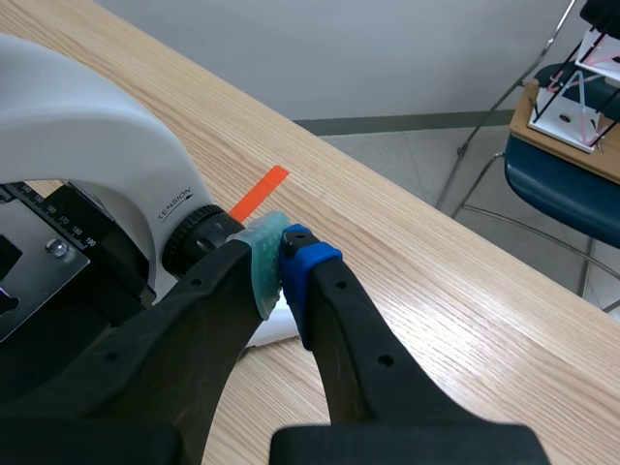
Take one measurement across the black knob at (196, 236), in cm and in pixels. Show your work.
Real size ≈ 5.1 cm
Edge pixels: (163, 263), (227, 213)
Apparent size = √((227 − 163)² + (263 − 213)²) = 81 px
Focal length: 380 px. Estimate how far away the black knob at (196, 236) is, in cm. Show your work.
Depth = focal length × real size ÷ apparent size = 380 × 5.1 ÷ 81 = 23.9 cm
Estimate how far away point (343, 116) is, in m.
1.33
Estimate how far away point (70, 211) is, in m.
0.20
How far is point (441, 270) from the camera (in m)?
0.40
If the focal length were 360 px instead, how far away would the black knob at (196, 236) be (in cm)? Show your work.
Depth = focal length × real size ÷ apparent size = 360 × 5.1 ÷ 81 = 22.7 cm
